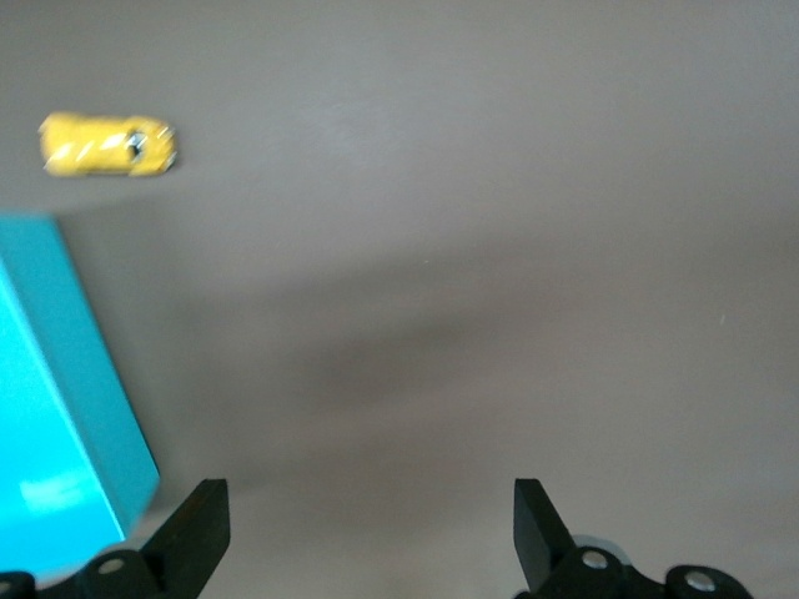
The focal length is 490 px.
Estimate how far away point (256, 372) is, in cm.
51.8
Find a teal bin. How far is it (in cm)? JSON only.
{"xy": [81, 406], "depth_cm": 42.5}
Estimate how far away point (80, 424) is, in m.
0.42
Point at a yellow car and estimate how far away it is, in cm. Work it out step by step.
Pixel: (81, 144)
Opposite edges: (107, 116), (107, 172)
Size in pixels = 172 - 116 = 56 px
Actual size ~ 4.9 cm
Distance from the camera = focal length * actual size / size in pixels = 490 * 4.9 / 56 = 42.9 cm
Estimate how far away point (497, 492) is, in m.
0.58
